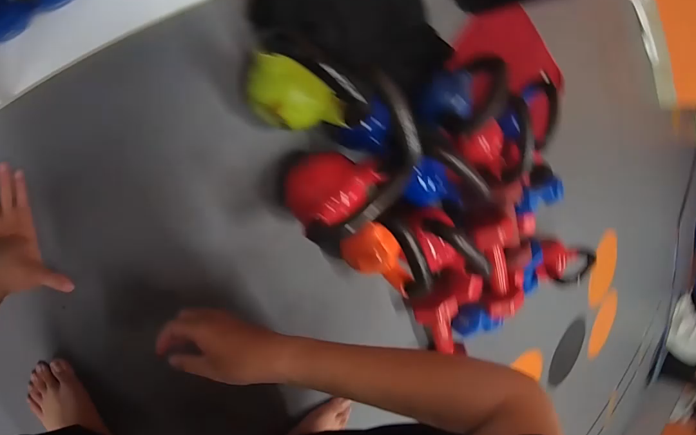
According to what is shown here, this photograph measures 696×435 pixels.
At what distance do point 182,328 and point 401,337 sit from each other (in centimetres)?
50.1

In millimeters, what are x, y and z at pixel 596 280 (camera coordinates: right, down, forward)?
(1007, 271, 1357)

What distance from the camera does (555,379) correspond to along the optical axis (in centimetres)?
130.7

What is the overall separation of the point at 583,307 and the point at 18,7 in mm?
1774

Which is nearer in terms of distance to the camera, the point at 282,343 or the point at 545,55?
the point at 282,343

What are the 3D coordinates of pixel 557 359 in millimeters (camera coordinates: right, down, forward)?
(787, 533, 1257)

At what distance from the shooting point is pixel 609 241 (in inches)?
54.14

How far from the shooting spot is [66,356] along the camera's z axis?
44.9 cm

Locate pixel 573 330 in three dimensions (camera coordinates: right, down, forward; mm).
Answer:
(871, 441, 1297)

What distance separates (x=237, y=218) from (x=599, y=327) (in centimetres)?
173.7

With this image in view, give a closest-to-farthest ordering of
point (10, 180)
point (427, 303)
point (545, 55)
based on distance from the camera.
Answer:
point (10, 180), point (427, 303), point (545, 55)

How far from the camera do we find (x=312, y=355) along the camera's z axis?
349 millimetres

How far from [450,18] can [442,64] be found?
4.73 inches

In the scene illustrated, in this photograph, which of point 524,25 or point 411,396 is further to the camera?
point 524,25

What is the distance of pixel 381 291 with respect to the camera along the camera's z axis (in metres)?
0.725

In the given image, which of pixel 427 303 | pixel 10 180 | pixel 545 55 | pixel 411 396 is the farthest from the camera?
pixel 545 55

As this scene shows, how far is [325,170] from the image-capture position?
543 mm

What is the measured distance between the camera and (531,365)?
3.546 ft

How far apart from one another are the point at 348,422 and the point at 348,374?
0.463 meters

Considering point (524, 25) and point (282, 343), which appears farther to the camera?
point (524, 25)

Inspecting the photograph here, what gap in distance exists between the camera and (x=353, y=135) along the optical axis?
0.584m

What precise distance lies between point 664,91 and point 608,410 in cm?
216.0

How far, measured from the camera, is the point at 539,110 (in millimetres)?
735
